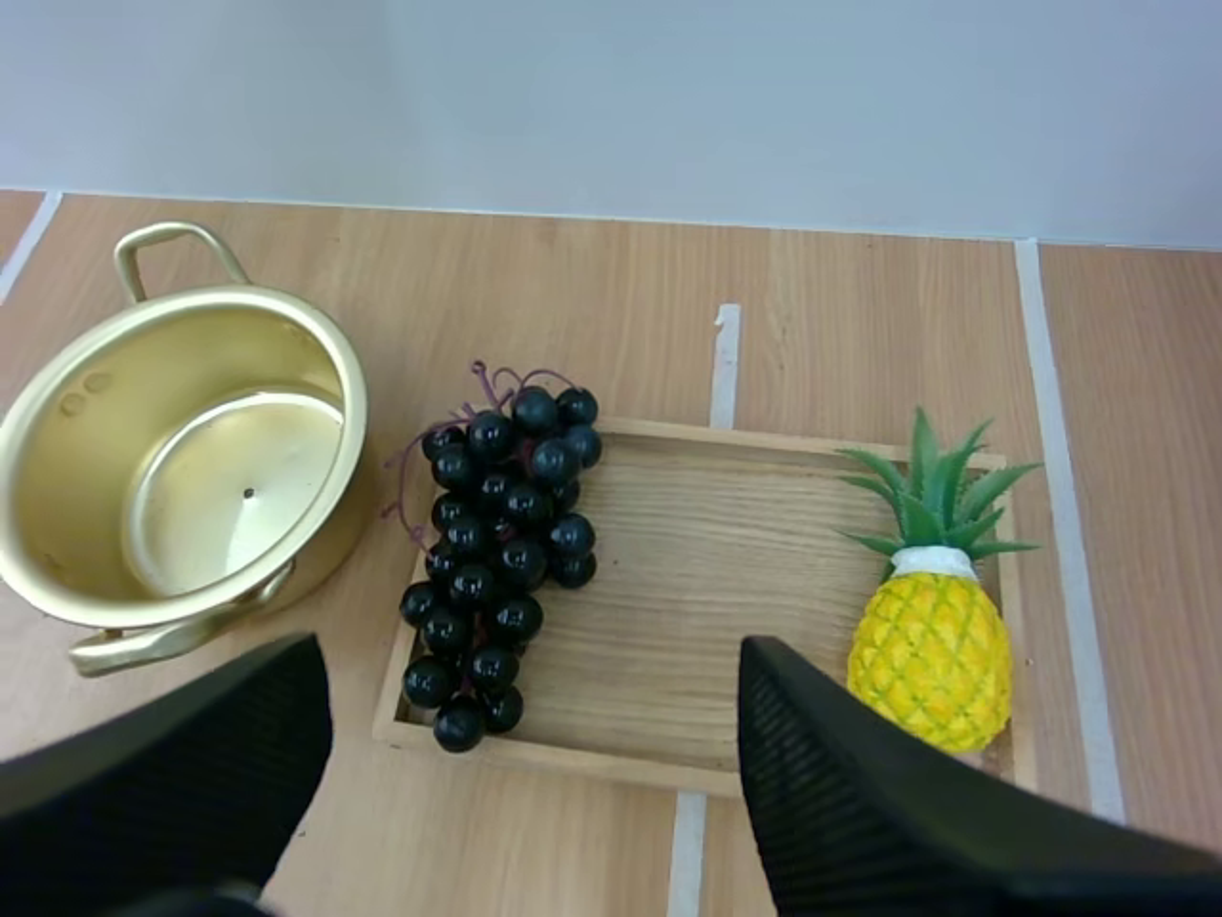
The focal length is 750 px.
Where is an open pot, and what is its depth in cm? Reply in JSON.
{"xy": [75, 440], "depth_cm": 35.0}
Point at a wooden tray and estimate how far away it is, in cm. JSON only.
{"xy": [709, 572], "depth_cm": 34.2}
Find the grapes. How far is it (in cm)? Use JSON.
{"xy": [493, 556], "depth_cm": 31.0}
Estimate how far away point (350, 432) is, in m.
0.314
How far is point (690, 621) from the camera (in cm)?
33.3
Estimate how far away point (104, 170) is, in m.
0.472
